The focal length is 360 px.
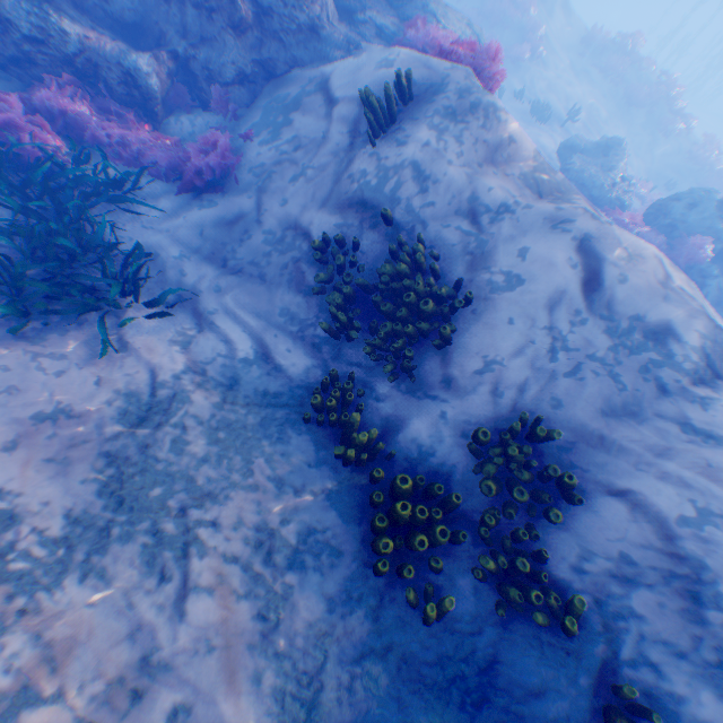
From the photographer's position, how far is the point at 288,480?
458 cm

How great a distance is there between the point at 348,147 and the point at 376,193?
113cm

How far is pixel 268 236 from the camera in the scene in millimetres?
6660

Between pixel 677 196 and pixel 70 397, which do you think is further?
pixel 677 196

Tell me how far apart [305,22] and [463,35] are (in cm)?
439

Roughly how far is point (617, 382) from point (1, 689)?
6826 millimetres

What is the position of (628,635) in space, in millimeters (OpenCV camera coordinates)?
(2575, 2641, 3484)

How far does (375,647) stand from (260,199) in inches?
281

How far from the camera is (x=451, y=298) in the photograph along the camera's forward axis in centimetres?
553

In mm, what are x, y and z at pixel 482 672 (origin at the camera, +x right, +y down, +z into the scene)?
(1228, 3148, 3656)

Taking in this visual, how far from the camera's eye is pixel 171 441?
4566mm

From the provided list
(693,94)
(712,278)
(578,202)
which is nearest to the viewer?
(578,202)

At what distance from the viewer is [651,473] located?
415cm

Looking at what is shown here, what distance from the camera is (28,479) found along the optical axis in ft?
12.7

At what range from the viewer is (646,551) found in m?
3.76

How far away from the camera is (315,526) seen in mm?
4281

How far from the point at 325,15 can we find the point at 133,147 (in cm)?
494

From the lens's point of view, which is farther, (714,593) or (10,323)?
(10,323)

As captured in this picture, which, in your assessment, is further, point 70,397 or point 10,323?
point 10,323

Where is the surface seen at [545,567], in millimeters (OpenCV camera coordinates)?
(2031, 2281, 4000)

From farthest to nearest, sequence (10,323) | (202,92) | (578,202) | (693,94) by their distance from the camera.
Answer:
(693,94) → (202,92) → (578,202) → (10,323)

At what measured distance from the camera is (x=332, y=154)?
6508 millimetres

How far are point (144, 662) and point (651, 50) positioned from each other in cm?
8032
